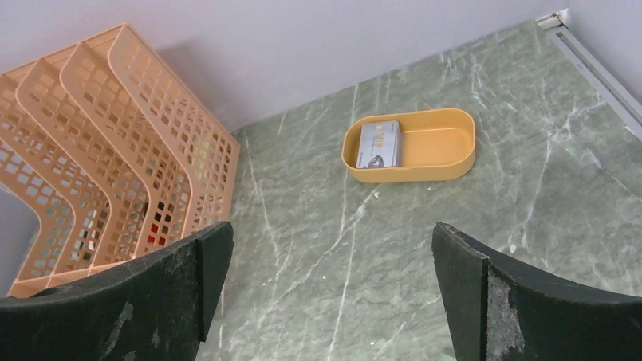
The side-to-side move that centers the gripper on the mustard-yellow oval tray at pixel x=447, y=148 is 6 inches right.
The lateral move that lines the hand up with the pale grey credit card is 2 inches right.
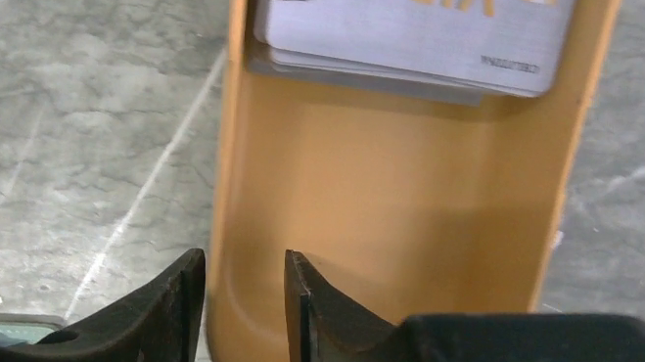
The side-to-side move that centers the gripper on the credit cards is 2 inches right.
The lateral move that lines the hand up with the mustard tray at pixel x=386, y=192 is 2 inches right.
